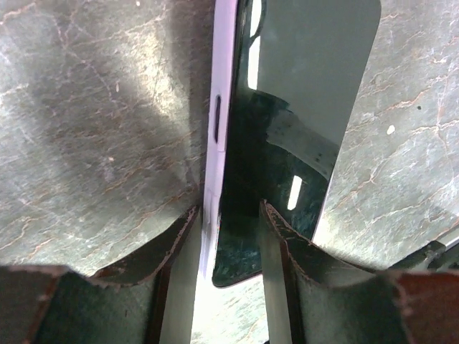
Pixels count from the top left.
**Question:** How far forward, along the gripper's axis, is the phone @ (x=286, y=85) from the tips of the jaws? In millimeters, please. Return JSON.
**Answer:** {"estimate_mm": 41}

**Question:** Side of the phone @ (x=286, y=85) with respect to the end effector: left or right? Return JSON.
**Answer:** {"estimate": "right"}

